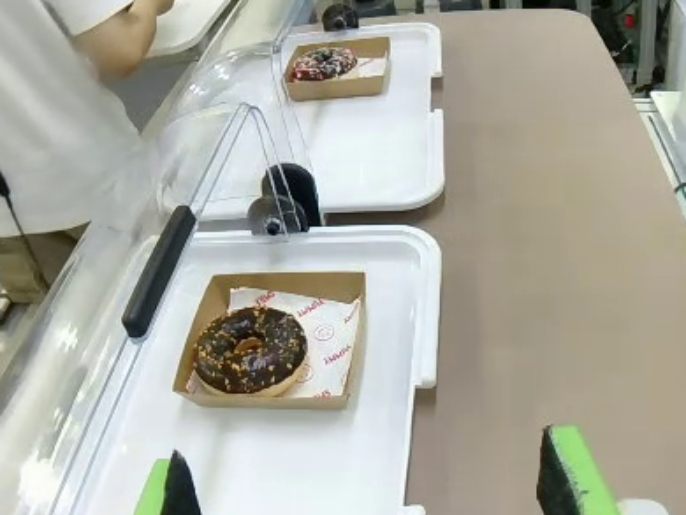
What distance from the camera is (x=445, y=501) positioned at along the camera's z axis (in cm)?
41.9

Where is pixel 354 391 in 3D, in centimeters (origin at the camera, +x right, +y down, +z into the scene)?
(0.9, 10.4, 49.0)

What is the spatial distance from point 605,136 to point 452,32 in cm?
35.8

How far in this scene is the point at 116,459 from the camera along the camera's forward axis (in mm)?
471

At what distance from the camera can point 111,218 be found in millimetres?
425

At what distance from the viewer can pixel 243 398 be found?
470mm

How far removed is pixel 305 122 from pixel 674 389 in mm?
541

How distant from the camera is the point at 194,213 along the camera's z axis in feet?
1.276

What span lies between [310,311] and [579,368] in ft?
0.761

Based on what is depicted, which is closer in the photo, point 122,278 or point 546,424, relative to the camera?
point 122,278

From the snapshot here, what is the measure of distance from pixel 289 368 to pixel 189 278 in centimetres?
16.9

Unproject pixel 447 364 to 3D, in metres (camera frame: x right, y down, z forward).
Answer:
(0.085, 0.086, 0.506)

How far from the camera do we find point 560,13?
0.984m

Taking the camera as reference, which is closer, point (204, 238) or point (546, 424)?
point (546, 424)

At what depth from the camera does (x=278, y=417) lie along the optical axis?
48.3 centimetres

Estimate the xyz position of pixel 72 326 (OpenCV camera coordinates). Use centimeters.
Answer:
(-15.5, 3.9, 34.3)

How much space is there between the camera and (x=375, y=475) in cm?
43.4

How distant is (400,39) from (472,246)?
461 mm

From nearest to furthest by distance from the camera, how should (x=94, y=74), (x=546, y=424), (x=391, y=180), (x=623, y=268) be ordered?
(x=546, y=424)
(x=623, y=268)
(x=391, y=180)
(x=94, y=74)

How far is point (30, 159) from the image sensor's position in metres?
0.836

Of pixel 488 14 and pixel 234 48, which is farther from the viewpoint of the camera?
pixel 488 14

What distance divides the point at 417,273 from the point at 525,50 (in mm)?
505

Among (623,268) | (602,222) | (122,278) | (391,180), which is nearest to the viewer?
(122,278)
